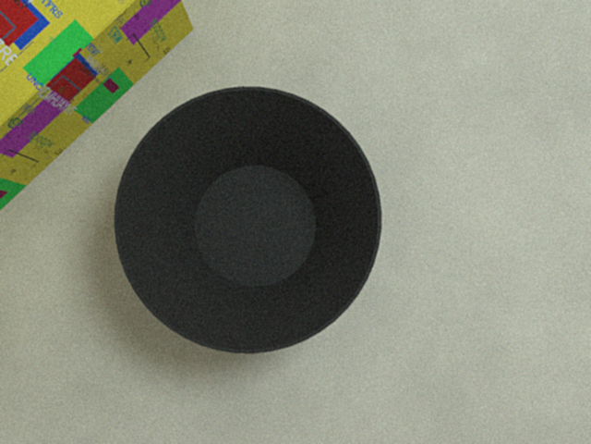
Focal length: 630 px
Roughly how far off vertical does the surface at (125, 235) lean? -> Roughly 24°.
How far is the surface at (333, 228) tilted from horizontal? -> Roughly 62°.
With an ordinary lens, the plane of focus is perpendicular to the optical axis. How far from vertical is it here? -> Roughly 86°.
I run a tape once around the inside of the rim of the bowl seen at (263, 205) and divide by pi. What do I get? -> Roughly 9.5 cm.
